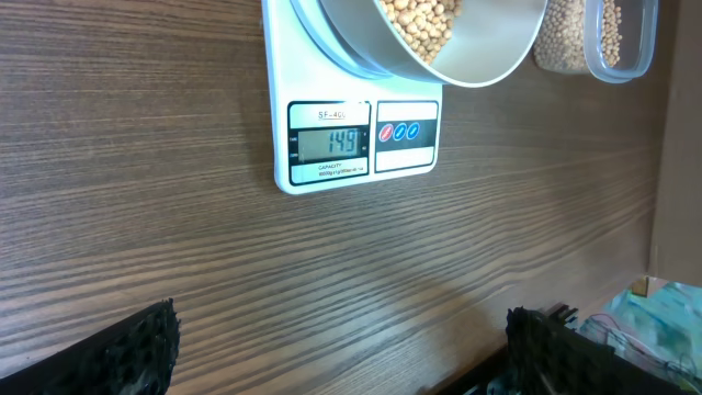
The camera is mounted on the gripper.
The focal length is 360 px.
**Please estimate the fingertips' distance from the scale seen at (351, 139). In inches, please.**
7.0 in

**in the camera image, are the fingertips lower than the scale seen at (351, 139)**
yes

